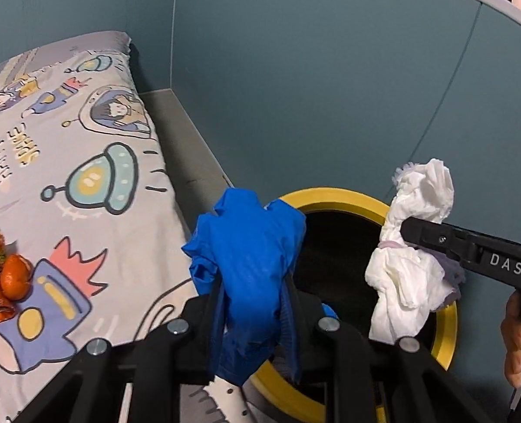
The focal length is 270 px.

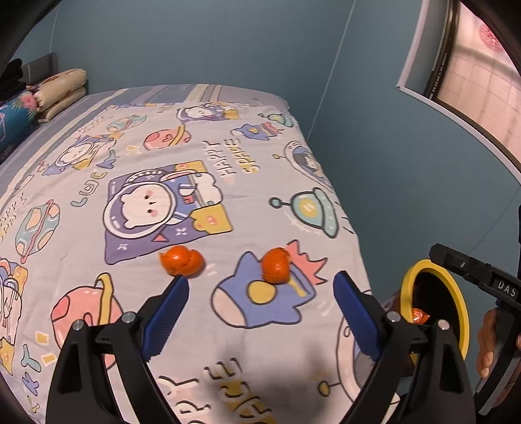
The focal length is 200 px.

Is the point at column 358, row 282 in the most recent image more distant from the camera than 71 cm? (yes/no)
No
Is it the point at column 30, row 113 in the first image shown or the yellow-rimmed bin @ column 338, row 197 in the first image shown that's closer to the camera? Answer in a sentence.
The yellow-rimmed bin @ column 338, row 197 in the first image shown is closer to the camera.
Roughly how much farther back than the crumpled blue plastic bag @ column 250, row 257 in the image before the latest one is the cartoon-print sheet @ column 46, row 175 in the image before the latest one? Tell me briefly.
Looks like 22.9 cm.
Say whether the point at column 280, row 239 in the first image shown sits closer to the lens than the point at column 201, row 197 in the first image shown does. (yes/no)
Yes
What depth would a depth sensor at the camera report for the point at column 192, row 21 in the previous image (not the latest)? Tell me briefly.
Its depth is about 98.4 cm.
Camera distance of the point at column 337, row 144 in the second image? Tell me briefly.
It's about 115.7 cm away.
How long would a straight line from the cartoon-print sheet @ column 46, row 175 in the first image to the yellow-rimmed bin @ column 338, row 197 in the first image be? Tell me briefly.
I'd say 45.4 cm.
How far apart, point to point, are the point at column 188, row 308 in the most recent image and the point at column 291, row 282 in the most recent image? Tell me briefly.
Just about 16.7 cm.
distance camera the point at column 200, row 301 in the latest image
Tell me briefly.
26.7 cm.
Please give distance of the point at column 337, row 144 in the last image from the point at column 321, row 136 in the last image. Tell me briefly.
roughly 27.4 cm
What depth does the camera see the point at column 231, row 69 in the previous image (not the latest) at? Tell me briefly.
81.5 cm from the camera.
